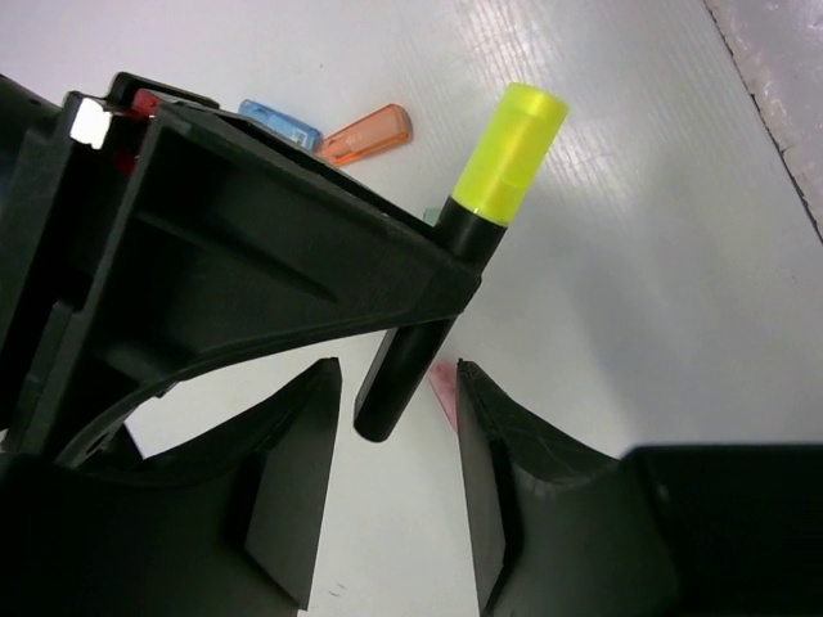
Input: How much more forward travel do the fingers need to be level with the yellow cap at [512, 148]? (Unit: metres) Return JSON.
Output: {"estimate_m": 0.020}
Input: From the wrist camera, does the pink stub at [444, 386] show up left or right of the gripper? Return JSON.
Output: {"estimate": "right"}
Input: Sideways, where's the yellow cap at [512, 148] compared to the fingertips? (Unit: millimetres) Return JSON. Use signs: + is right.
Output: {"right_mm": 29}
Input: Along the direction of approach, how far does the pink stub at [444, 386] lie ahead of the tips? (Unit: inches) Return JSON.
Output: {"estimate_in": 5.0}
